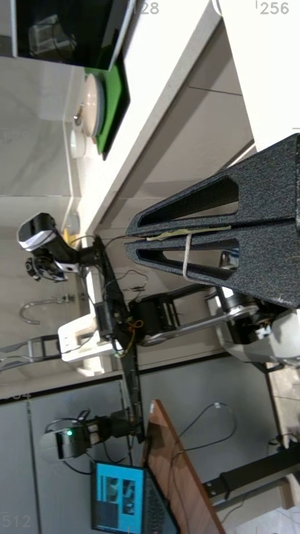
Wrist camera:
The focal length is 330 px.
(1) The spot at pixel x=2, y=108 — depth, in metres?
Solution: 1.49 meters
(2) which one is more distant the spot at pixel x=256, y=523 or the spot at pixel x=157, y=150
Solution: The spot at pixel x=256, y=523
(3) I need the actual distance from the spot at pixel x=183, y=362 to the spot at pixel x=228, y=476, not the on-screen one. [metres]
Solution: 0.57 meters
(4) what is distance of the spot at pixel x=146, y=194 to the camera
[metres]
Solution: 1.33 meters
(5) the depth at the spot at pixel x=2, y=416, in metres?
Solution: 1.30 meters
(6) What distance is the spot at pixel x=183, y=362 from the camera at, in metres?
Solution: 1.65 meters
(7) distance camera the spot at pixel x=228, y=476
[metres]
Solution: 1.17 meters
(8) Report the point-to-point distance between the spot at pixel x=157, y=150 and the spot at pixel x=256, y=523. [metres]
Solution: 2.23 meters
